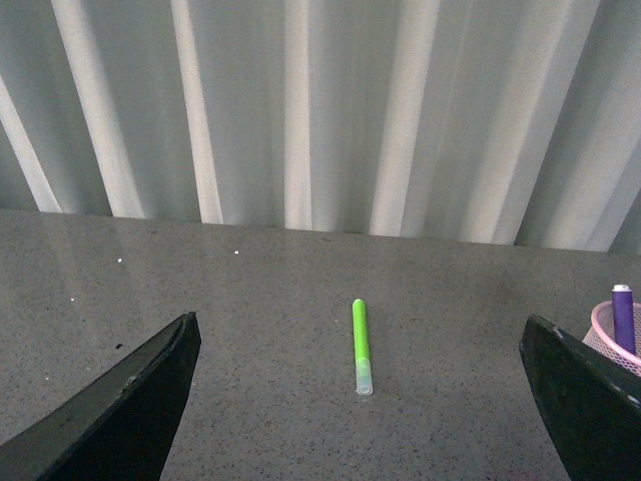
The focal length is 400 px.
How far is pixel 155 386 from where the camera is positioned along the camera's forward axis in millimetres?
77

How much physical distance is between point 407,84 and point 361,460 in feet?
1.496

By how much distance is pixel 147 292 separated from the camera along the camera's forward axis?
1.730 feet

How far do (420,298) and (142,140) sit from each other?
48.9 cm

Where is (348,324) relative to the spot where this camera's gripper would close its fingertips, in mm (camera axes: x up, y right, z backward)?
(-73, 25, -385)

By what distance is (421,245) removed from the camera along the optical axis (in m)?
0.656

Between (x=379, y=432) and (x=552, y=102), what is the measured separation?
0.487 meters

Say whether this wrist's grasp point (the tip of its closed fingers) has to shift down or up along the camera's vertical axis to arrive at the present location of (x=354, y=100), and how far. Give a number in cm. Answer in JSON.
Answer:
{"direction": "up", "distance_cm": 23.5}

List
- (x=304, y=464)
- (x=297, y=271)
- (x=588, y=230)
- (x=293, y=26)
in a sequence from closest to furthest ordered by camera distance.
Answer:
(x=304, y=464) → (x=293, y=26) → (x=297, y=271) → (x=588, y=230)

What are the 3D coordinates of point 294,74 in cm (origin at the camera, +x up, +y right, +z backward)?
(23.5, -3.5, -54.5)

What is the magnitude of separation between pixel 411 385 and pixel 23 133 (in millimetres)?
663

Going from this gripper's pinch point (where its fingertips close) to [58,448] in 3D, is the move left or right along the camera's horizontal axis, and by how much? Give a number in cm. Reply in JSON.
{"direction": "left", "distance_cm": 4.7}

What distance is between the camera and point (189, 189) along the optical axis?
68.8cm

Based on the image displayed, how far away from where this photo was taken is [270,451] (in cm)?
34.5

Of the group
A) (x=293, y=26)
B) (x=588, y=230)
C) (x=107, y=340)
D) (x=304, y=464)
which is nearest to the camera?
(x=304, y=464)

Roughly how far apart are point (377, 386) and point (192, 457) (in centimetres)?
18.5

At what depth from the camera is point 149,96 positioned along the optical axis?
1.979 feet

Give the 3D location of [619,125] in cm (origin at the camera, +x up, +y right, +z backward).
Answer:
(16.9, 42.0, -55.5)

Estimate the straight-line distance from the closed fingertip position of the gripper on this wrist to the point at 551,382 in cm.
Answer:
4.5

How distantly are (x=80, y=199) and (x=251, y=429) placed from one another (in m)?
0.565

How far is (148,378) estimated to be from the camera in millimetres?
75

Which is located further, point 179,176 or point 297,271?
point 179,176

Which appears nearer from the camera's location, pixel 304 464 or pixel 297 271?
pixel 304 464

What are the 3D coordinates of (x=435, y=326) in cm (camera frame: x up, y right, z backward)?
(-9.8, 14.1, -49.1)

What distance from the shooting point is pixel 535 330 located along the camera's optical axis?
0.094 meters

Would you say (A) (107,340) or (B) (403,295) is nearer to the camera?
(A) (107,340)

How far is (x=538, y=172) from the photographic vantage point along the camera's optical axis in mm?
622
